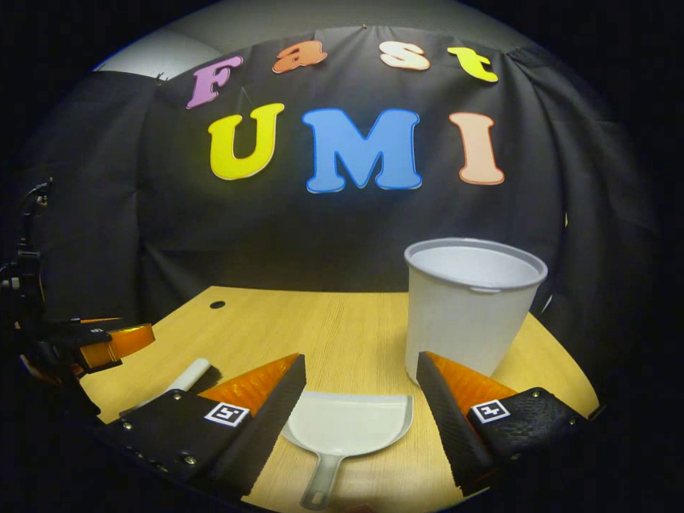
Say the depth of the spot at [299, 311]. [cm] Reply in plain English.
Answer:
In this image, the depth of the spot at [299, 311] is roughly 54.6 centimeters.
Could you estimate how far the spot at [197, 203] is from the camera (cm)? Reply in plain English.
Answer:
The estimated depth of the spot at [197, 203] from the camera is 64.5 centimeters.
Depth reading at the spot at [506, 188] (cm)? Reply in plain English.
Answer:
Seen from the camera, the spot at [506, 188] lies at a depth of 54.0 centimeters.
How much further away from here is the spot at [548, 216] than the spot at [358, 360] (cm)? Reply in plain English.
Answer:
Subtracting the depth of the spot at [358, 360] from that of the spot at [548, 216] gives 17.2 centimeters.
